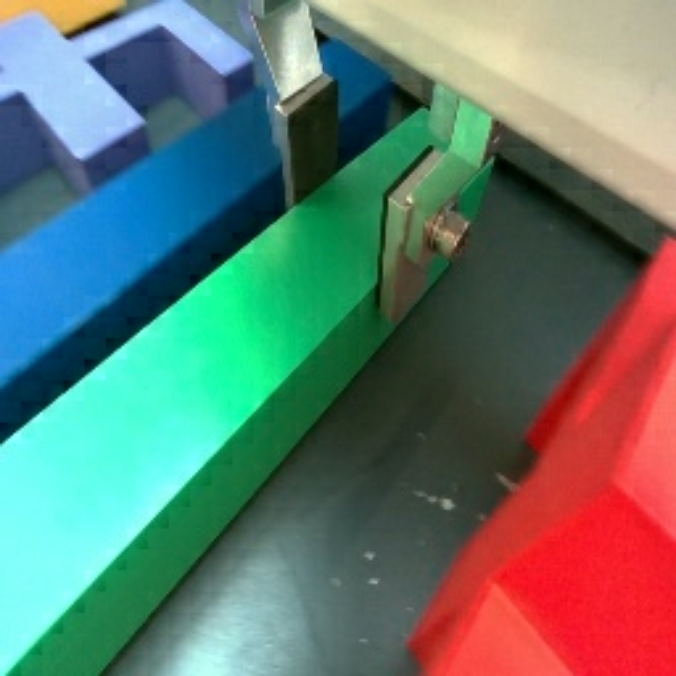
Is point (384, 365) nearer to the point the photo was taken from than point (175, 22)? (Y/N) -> Y
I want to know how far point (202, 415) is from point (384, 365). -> roughly 8 cm
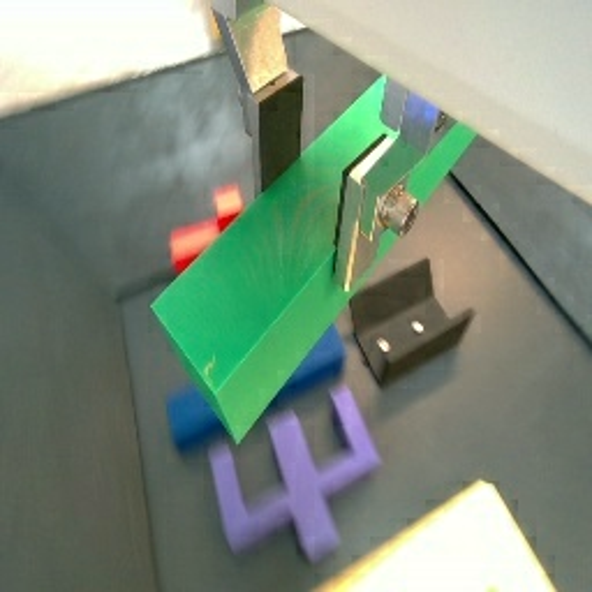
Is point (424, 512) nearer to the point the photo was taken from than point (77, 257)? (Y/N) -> Y
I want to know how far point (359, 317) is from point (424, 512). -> roughly 18 cm
